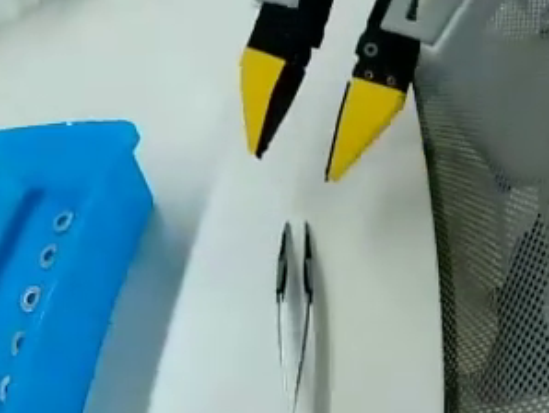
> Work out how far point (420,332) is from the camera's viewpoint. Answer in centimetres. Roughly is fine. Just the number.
15
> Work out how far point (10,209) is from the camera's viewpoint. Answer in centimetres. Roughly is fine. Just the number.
21
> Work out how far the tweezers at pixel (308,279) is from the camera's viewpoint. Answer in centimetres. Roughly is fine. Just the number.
17
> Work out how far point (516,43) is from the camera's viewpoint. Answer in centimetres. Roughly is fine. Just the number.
20
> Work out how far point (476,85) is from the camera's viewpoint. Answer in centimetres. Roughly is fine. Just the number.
23
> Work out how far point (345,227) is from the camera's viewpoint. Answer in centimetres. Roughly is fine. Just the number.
19
